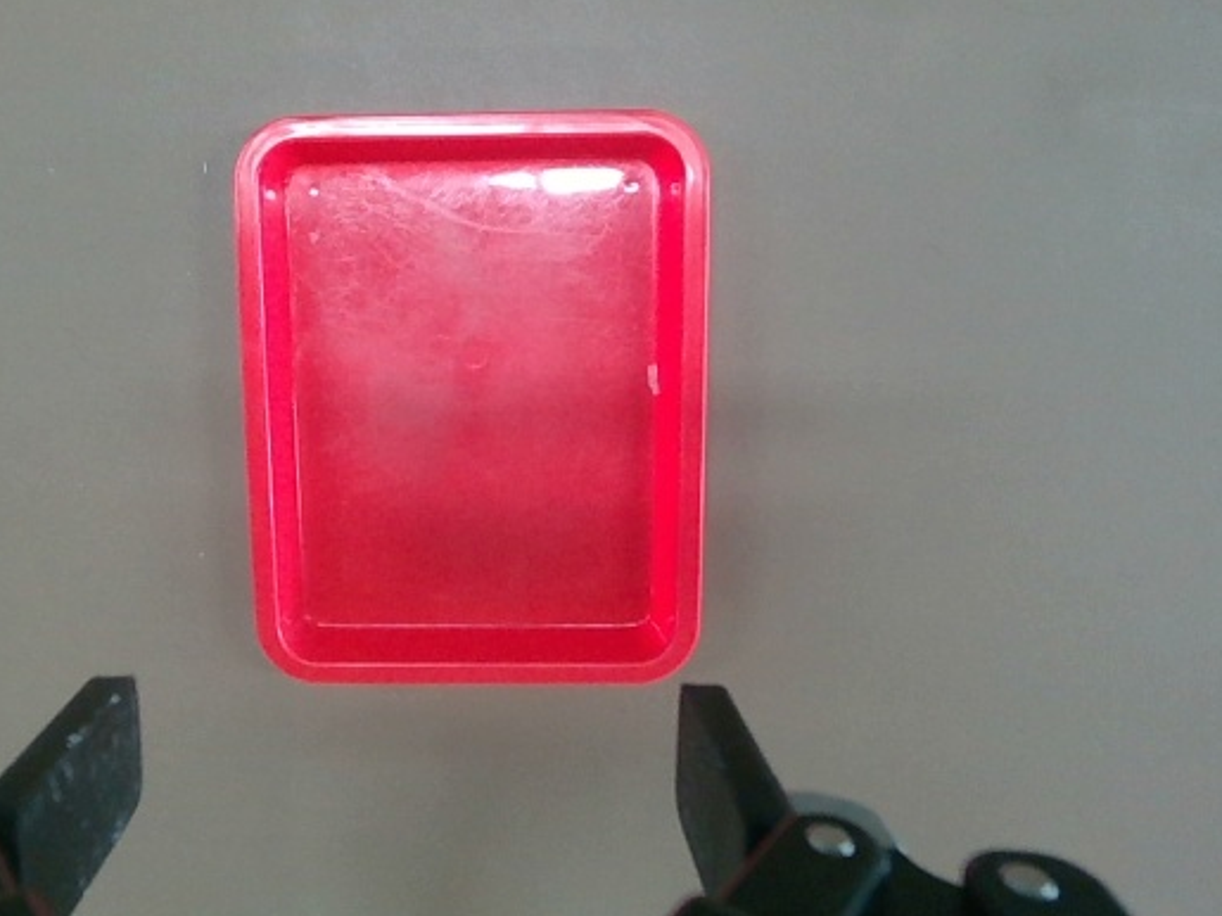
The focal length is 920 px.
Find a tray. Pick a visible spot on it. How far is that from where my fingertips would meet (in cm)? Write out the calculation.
Where the fingertips would meet: pixel (417, 703), depth ≈ 16.4 cm
Tray: pixel (475, 288), depth ≈ 54.3 cm
Forward = object depth - fingertip depth = 54.3 - 16.4 = 37.9 cm
Right of the fingertips ≈ 0.9 cm
Down from the fingertips ≈ -10.7 cm
Straight-line distance = √(forward² + right² + down²) = √(37.9² + 0.9² + (-10.7)²) = 39.4 cm
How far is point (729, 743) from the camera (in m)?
0.126
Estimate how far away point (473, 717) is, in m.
0.583
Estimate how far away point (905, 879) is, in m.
0.103
